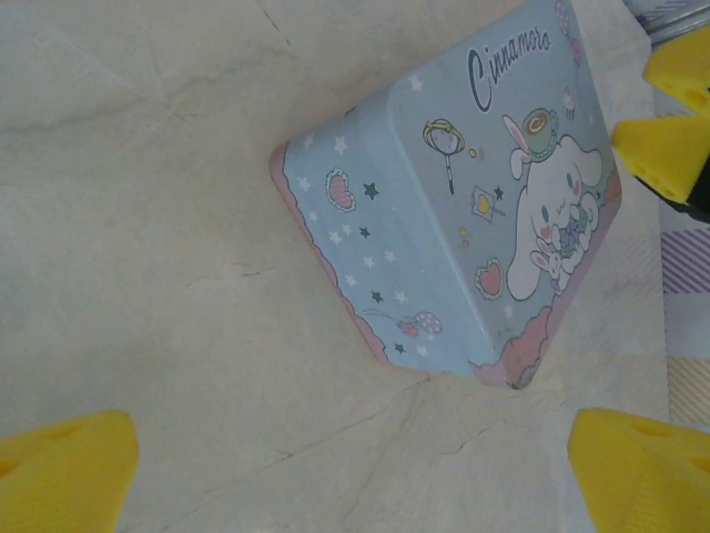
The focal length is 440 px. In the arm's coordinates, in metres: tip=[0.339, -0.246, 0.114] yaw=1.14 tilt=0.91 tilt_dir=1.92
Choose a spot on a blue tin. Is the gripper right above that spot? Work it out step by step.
Blue tin: at (444, 222)
Spot straight below the gripper: (181, 389)
Offset right in the picture ≈ 0.055 m
Offset up in the picture ≈ 0.056 m
Picture right, in the arm's axes = (cos(yaw), sin(yaw)) = (cos(1.14), sin(1.14)) = (0.418, 0.909)
Picture up, in the arm's axes = (-sin(yaw), cos(yaw)) = (-0.909, 0.418)
Move = offset right × picture right + offset up × picture up = 0.055 × (0.418, 0.909) + 0.056 × (-0.909, 0.418) = (-0.028, 0.073) m
New position = tip + move = (0.339, -0.246) + (-0.028, 0.073) = (0.311, -0.173) m
Distance to move = √((-0.028)² + 0.073²) = 0.078 m
Lined up (within 0.02 m)? 0.078 ≥ 0.02, so no
